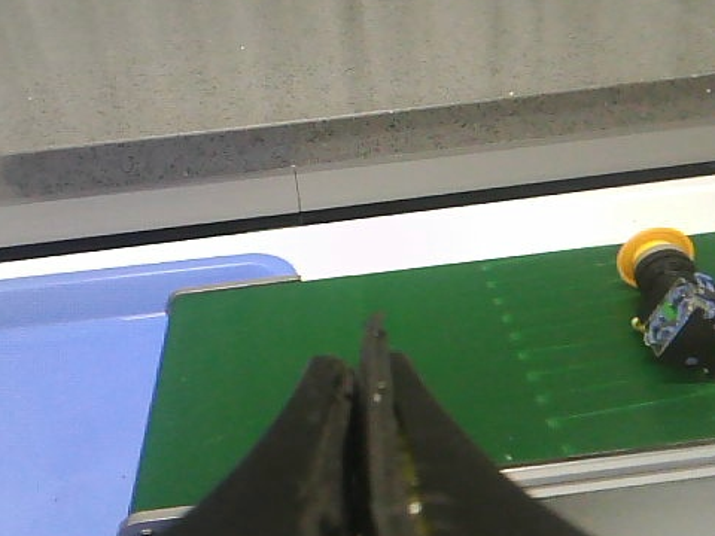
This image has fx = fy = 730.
Q1. Say which is nearer to the lens: the blue tray @ (14, 417) or the point at (562, 350).
[1] the blue tray @ (14, 417)
[2] the point at (562, 350)
A1. 2

Q2. What is the depth value of the point at (94, 295)?
[1] 315 mm
[2] 191 mm
[3] 860 mm
[4] 520 mm
A2. 4

Q3. Ranking the point at (29, 256) and the point at (17, 307) by distance from the camera, which comes out farther?
[1] the point at (17, 307)
[2] the point at (29, 256)
A3. 2

Q4. Could you estimate how far the point at (461, 508) is from the camera?
[1] 103 mm
[2] 71 mm
A4. 2

Q5. The point at (617, 76) or the point at (152, 408): which one is nearer the camera?
[1] the point at (617, 76)
[2] the point at (152, 408)
A5. 2

